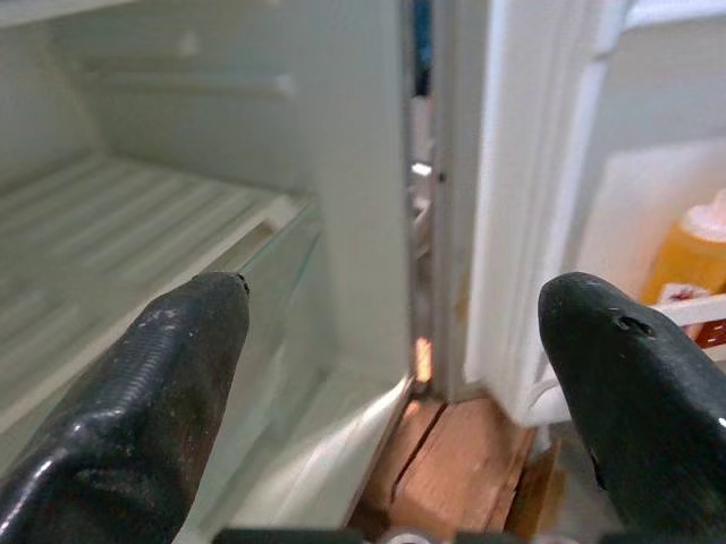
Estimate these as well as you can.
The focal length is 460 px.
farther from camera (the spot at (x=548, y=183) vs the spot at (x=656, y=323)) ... The spot at (x=548, y=183)
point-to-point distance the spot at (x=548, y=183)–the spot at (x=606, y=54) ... 7.3 centimeters
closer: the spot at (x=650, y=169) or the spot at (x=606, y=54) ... The spot at (x=606, y=54)
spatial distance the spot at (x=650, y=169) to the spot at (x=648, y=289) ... 11.7 centimeters
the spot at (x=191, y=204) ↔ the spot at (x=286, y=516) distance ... 27.9 centimeters
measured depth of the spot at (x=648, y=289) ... 41.3 centimeters
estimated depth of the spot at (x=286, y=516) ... 40.3 centimeters
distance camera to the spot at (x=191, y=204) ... 37.2 centimeters
